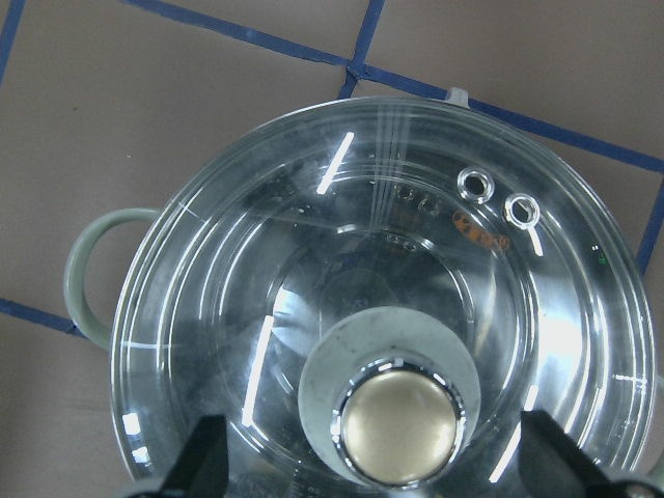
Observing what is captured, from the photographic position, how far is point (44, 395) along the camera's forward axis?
1.161 ft

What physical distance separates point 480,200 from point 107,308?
27.6 centimetres

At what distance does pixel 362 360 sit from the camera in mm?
169

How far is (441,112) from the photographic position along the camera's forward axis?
0.212 m

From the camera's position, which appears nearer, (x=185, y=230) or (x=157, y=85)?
(x=185, y=230)

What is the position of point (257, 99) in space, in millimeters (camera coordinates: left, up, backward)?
(58, 106, -345)

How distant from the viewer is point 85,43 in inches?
13.55

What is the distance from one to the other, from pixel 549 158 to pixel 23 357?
376mm

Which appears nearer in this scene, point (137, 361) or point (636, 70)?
point (137, 361)

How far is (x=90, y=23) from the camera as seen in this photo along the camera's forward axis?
13.51 inches

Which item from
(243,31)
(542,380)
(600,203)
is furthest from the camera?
(243,31)

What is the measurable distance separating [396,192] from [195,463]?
171mm

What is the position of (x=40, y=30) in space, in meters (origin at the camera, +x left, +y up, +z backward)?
(0.215, 0.156, -0.345)

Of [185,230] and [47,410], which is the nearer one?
[185,230]

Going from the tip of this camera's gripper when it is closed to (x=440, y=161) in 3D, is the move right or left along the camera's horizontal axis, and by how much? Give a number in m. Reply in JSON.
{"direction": "right", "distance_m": 0.038}

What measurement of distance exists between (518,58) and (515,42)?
12 mm

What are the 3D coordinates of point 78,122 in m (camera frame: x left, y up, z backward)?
(0.189, 0.089, -0.347)

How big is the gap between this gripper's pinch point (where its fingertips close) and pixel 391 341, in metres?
0.031

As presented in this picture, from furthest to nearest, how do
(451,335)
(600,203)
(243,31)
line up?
(243,31), (600,203), (451,335)

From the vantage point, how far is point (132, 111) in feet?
1.137

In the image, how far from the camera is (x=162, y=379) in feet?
0.730

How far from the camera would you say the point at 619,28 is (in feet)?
1.122

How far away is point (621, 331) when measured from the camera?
217 millimetres

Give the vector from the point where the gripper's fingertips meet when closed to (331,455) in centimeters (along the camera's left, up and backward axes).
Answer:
(1.3, -1.6, -1.3)

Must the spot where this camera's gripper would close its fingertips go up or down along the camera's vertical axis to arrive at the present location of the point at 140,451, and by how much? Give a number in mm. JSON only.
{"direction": "down", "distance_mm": 32}

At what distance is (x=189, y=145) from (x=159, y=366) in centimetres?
18.2

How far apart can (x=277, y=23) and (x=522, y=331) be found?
10.37 inches
